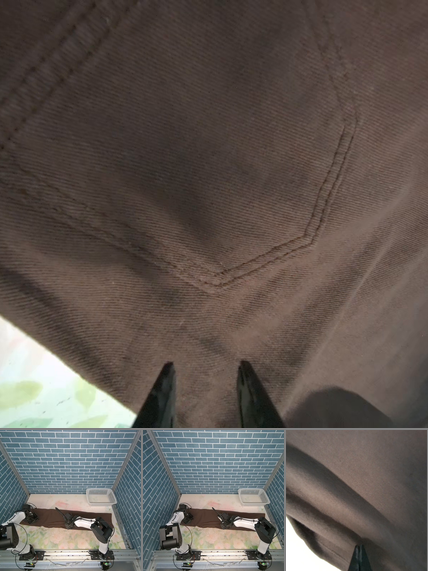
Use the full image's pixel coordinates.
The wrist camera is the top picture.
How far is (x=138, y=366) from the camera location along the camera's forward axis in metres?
0.119

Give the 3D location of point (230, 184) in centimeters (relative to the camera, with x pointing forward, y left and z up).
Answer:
(10.8, -0.7, 1.2)

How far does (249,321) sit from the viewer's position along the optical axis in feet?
0.446

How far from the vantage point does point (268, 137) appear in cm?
10.8

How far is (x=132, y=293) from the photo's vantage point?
11.0 centimetres

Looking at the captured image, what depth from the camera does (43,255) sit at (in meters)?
0.092

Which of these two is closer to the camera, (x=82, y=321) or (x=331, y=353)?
(x=82, y=321)

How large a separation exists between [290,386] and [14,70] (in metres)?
0.199

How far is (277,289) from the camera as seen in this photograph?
13.5 centimetres

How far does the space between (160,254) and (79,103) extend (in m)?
0.063

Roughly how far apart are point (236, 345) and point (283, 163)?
98 millimetres

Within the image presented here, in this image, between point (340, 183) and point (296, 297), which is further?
point (296, 297)

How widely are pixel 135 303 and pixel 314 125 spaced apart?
114 mm

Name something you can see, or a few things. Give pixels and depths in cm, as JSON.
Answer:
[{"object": "cloth", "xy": [205, 166], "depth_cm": 10.4}]

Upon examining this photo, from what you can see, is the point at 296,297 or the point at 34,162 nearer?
the point at 34,162

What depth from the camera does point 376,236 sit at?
0.154m

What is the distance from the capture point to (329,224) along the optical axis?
12.6 cm

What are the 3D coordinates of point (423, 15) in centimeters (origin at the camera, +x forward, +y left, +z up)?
(10.9, -8.8, 7.8)
